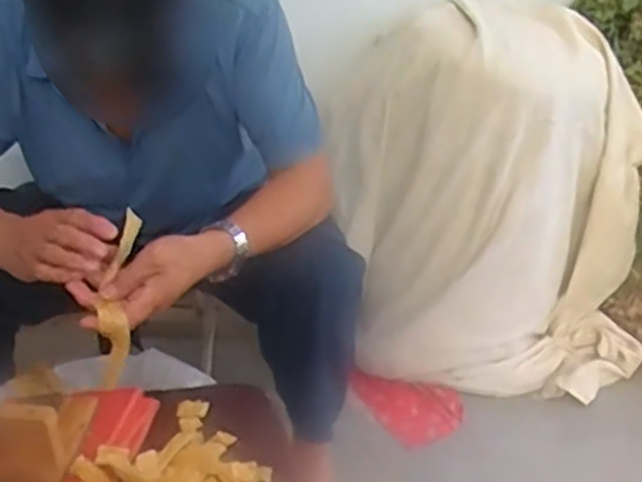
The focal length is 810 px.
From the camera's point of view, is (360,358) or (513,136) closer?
(513,136)

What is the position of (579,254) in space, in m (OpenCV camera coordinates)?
(0.484, 0.026, 1.521)

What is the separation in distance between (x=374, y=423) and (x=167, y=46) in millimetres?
838

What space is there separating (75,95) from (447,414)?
86.4 cm

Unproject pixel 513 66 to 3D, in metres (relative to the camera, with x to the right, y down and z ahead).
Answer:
(0.306, -0.277, 1.291)

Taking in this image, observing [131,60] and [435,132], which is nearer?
[131,60]

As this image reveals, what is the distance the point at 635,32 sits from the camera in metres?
1.666

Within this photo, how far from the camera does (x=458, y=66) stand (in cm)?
125.9

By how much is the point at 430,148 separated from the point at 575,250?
39.7cm

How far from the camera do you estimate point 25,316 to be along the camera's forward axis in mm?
1242

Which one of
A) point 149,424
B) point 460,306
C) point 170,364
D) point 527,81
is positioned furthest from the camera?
point 460,306

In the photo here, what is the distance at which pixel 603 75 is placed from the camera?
138.1 centimetres

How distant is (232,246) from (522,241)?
0.631 m

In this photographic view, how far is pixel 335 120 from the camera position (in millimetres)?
1417

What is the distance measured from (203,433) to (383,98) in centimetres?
71.9

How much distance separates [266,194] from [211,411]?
0.968ft

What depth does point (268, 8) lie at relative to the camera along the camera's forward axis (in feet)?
3.160

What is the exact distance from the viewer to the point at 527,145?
1284 millimetres

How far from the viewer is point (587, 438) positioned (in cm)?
140.4

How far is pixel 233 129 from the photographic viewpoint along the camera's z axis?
1.082m

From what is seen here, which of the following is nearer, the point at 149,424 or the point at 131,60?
the point at 149,424

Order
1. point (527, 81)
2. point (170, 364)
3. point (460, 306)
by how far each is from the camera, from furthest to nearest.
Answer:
point (460, 306) → point (527, 81) → point (170, 364)

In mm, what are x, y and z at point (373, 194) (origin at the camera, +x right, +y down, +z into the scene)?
(92, -81, 1417)
